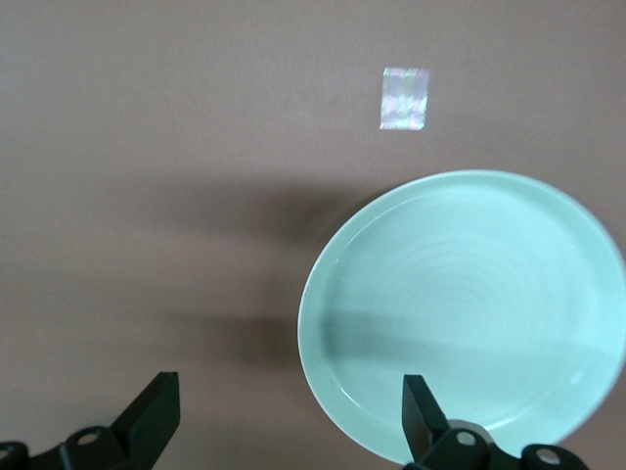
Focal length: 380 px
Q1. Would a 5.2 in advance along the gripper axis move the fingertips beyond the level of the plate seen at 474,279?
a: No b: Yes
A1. b

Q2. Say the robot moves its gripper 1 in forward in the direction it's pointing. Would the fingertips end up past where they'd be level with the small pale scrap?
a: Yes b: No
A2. b

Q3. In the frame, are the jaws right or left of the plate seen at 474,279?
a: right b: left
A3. b

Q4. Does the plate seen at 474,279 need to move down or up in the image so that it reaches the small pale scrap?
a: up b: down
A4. a

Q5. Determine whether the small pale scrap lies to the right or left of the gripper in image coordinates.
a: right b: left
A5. a

